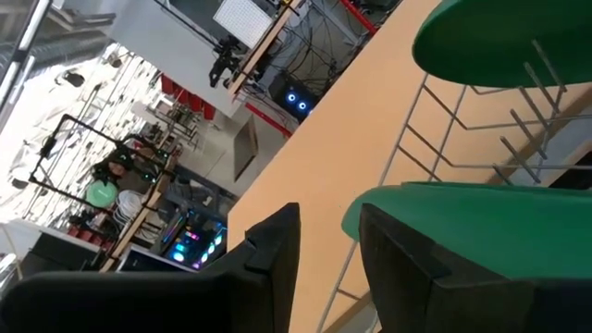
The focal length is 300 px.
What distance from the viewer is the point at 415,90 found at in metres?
0.681

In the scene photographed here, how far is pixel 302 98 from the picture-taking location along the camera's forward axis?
263.5cm

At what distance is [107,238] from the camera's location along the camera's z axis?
3290 mm

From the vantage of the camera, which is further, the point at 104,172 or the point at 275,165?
the point at 104,172

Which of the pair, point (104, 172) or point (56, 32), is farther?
point (56, 32)

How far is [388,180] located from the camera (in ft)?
1.960

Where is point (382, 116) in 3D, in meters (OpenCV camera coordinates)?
(0.206, -0.130, 0.732)

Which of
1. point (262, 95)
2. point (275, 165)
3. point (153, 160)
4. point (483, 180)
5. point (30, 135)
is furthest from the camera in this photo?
point (30, 135)

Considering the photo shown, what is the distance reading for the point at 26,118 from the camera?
3.954 metres

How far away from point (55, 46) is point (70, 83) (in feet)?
2.154

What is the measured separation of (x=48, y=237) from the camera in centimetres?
345.0

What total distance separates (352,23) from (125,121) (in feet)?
12.062

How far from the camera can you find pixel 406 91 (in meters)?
0.709

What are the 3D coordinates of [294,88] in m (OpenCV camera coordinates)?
(-0.034, -0.711, 2.628)

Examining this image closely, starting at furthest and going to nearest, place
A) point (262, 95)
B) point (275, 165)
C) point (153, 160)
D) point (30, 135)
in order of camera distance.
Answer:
point (30, 135), point (153, 160), point (262, 95), point (275, 165)

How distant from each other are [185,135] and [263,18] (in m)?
2.768

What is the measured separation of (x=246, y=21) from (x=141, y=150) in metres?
1.924

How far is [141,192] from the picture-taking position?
10.062 ft

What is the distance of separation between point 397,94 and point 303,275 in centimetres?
48.0

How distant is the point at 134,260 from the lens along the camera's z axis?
1495mm

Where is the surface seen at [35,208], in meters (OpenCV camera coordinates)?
(-3.310, 0.494, 3.722)

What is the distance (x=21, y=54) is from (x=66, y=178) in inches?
55.50

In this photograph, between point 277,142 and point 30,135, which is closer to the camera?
point 277,142
